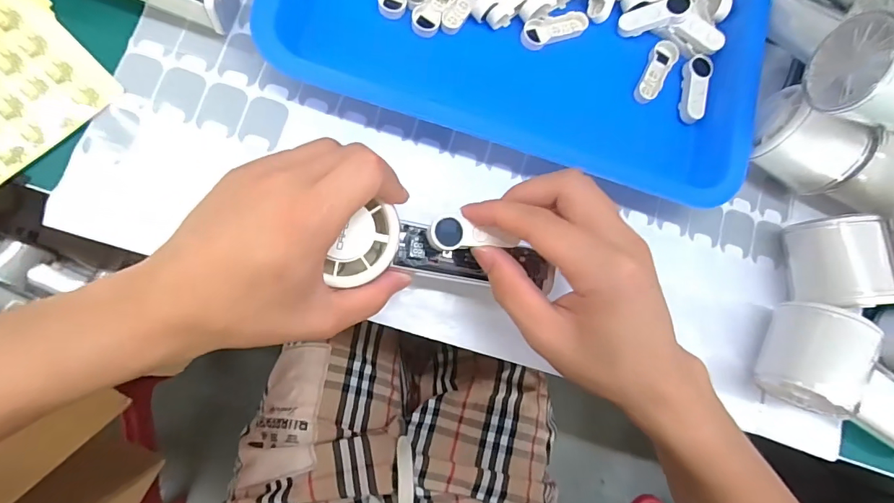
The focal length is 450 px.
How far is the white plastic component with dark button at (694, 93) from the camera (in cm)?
33.1
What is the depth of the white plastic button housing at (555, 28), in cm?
32.3
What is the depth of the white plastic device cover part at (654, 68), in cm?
33.2
